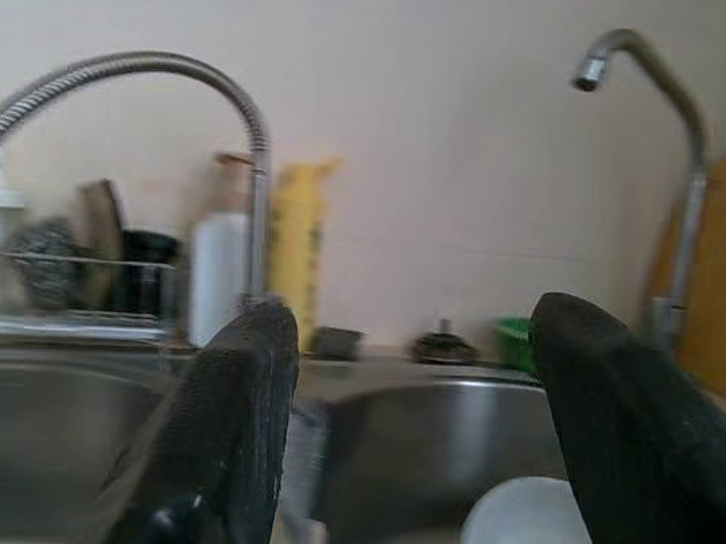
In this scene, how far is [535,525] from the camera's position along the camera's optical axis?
45.7 cm

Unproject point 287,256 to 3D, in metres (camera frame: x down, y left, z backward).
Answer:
(-0.015, 0.072, -0.527)

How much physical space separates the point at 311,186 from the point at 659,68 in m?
0.345

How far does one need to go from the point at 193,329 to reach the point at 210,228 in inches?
3.74

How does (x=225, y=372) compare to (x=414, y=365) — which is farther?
(x=414, y=365)

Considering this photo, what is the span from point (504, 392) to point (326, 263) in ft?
0.722

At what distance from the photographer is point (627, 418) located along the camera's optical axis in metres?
0.065

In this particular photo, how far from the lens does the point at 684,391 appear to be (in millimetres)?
64

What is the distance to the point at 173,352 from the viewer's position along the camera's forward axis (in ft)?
1.626

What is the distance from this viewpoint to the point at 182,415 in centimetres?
6.3

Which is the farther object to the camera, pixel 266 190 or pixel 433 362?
pixel 433 362

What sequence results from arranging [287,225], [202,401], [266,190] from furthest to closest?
1. [287,225]
2. [266,190]
3. [202,401]

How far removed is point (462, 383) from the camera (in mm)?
518

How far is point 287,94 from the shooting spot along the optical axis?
0.549 m

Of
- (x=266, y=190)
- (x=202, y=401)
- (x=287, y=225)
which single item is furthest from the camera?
(x=287, y=225)

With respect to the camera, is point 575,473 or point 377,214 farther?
point 377,214

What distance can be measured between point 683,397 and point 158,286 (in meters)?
0.485

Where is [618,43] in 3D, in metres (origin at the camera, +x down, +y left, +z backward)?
(-0.199, -0.223, -0.475)

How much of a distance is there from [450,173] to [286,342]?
52.9cm

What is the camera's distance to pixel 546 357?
0.312ft

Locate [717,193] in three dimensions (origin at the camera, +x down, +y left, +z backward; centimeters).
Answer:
(-8.7, -39.3, -60.1)

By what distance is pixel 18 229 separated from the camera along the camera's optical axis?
465mm

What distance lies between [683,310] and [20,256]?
2.062 feet
